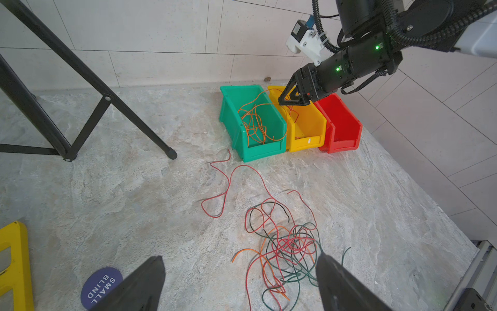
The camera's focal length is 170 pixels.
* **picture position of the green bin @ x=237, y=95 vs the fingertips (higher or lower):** higher
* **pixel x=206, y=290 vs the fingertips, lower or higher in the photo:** lower
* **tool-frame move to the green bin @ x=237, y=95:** 1.2 centimetres left, then 3.1 centimetres up, then 41.5 centimetres forward
